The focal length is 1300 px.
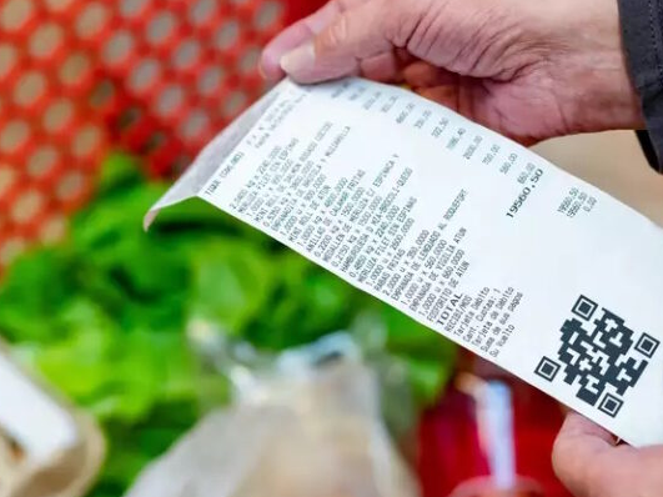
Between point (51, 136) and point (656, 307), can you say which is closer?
point (656, 307)

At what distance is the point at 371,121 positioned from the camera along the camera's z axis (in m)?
0.53

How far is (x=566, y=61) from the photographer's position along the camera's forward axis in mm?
558

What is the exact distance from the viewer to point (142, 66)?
3.09 feet

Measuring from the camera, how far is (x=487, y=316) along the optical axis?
1.56 ft

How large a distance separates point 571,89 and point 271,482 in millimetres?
300

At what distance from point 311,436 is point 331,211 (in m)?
0.30

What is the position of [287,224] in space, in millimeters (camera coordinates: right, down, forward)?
(-16, -9, 489)

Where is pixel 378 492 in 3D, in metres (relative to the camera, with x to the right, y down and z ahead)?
(0.03, 0.15, 0.77)

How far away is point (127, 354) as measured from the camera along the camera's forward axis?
843 millimetres

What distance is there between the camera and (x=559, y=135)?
1.92 ft

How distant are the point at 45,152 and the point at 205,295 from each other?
0.22m

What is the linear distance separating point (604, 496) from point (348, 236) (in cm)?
13

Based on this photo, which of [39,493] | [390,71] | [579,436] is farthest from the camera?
[39,493]

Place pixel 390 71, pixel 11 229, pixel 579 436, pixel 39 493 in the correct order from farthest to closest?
pixel 11 229 → pixel 39 493 → pixel 390 71 → pixel 579 436

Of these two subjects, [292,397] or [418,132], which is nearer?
[418,132]

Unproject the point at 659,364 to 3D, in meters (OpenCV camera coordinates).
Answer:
(0.12, 0.04, 0.48)

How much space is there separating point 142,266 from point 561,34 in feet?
1.33

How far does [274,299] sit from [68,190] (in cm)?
18

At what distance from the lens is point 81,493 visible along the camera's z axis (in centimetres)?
78

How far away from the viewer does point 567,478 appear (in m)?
0.47

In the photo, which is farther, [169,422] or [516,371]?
[169,422]

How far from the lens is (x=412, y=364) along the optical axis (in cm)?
84
